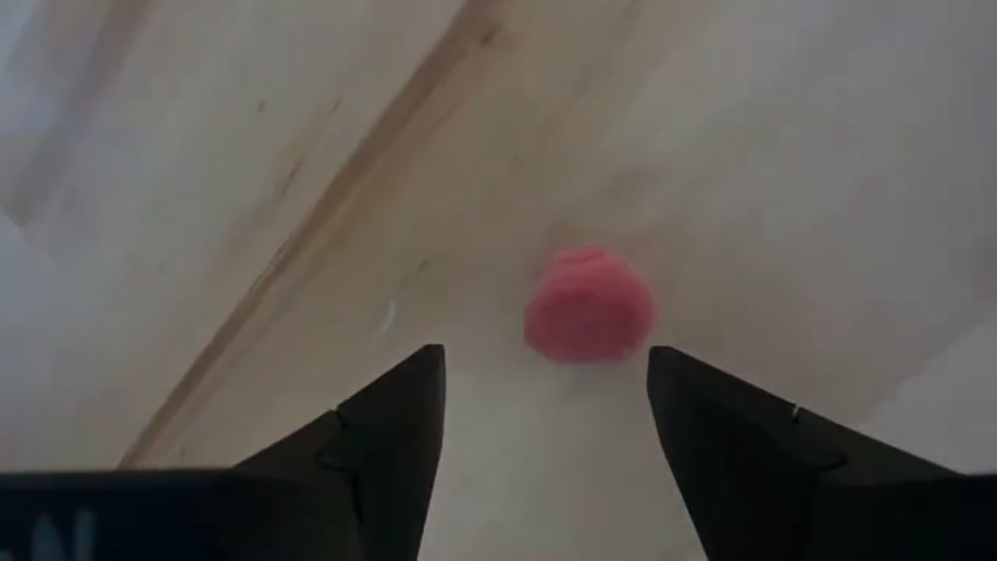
<question>How wide does the hand have to open to take the little pink-red toy?
[A] 2.7 inches
[B] 1.7 inches
[C] 1.1 inches</question>
<answer>[C] 1.1 inches</answer>
